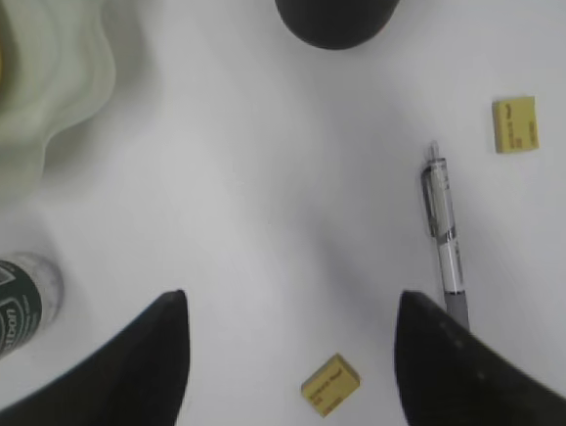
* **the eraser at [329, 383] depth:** 30.5 cm
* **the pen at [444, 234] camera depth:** 29.6 cm
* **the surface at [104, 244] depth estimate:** 31.4 cm
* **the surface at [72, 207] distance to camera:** 31.2 cm
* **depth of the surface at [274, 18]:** 29.7 cm
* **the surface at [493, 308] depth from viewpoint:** 30.7 cm
